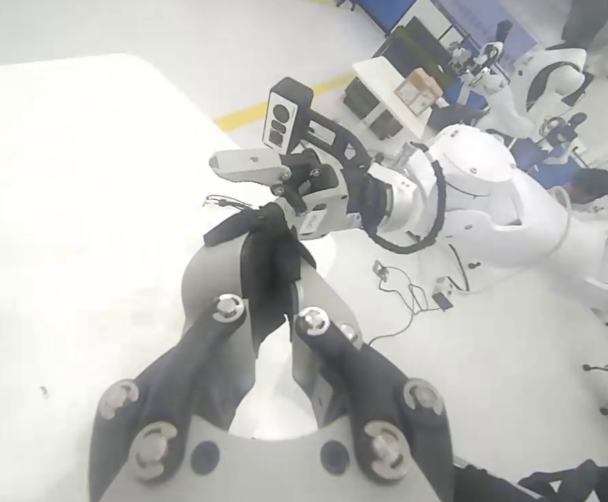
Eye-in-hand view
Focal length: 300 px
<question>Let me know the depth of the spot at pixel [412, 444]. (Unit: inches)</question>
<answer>approximately 2.8in</answer>
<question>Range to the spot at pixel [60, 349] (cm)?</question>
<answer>approximately 29.3cm</answer>
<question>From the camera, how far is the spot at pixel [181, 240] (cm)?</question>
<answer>approximately 44.2cm</answer>
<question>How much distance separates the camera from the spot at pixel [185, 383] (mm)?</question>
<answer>approximately 73mm</answer>
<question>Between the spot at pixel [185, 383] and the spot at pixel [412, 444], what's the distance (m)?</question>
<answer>approximately 0.054m</answer>
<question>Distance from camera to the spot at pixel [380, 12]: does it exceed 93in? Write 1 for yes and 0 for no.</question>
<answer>1</answer>
